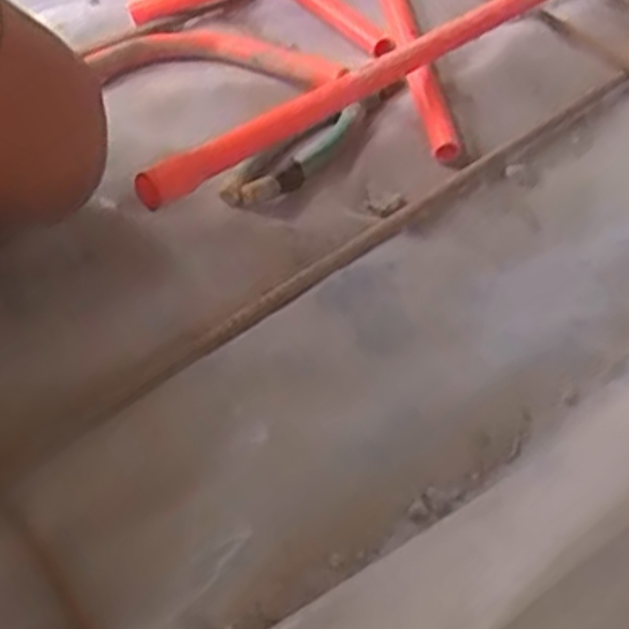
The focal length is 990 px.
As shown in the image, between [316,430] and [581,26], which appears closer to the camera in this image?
[316,430]

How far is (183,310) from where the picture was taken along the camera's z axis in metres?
0.599

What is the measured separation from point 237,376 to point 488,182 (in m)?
0.265

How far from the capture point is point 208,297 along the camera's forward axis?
60.8 centimetres

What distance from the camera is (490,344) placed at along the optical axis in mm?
606

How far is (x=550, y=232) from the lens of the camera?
0.702 metres

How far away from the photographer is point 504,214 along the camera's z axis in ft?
2.341

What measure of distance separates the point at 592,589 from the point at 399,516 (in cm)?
9.9

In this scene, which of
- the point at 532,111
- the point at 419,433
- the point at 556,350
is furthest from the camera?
the point at 532,111

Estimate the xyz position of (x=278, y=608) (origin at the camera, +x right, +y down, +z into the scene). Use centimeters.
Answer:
(-1.7, 13.8, 46.6)

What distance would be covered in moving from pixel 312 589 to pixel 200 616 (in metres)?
0.059

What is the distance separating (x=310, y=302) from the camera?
607 millimetres

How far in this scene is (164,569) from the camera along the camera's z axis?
46.6cm

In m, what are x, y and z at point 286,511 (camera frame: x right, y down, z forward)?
(-0.015, 0.100, 0.505)

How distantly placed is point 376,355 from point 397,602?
173 mm

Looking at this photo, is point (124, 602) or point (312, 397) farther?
point (312, 397)

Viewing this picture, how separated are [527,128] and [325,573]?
413 mm

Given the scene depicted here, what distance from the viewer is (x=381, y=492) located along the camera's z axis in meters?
0.522

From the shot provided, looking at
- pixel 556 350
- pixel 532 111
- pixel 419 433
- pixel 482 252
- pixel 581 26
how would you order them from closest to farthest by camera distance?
pixel 419 433
pixel 556 350
pixel 482 252
pixel 532 111
pixel 581 26

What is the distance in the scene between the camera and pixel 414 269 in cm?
64.9

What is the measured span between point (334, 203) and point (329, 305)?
97 millimetres

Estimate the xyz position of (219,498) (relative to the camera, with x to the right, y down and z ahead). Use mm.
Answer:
(-48, 93, 501)

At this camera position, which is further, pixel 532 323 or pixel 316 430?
pixel 532 323
